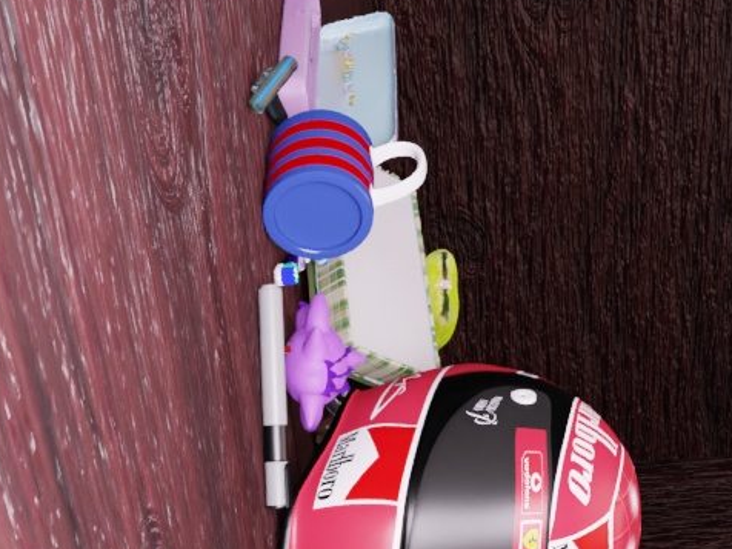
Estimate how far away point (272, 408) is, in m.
0.886
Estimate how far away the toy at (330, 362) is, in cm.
100.7
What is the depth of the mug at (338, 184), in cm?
97.2
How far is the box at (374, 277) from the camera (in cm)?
119.9
